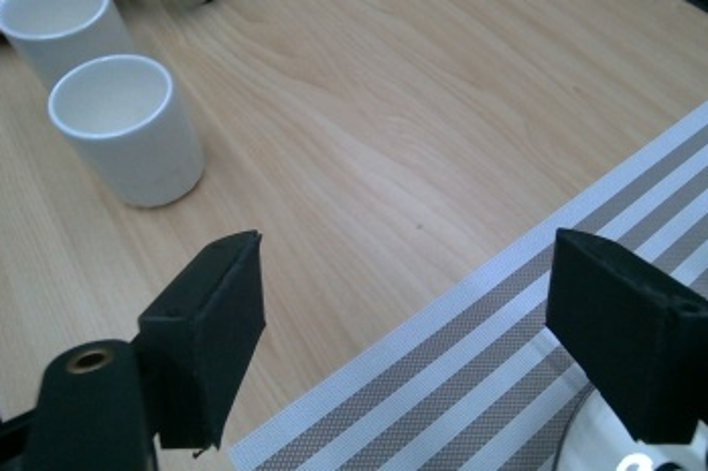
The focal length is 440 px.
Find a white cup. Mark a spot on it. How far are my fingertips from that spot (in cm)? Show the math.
Where the fingertips would meet: at (403, 252), depth: about 11.2 cm
White cup: at (116, 110), depth: about 25.7 cm
Ahead = object depth - fingertip depth = 25.7 - 11.2 = 14.5 cm
Right of the fingertips: about -15.6 cm
Down from the fingertips: about -7.5 cm
Distance = sqrt(ahead^2 + right^2 + down^2) = sqrt(14.5^2 + (-15.6)^2 + (-7.5)^2) = 22.6 cm
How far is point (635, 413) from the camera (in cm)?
7.2
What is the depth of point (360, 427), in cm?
21.6
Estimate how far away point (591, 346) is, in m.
0.084
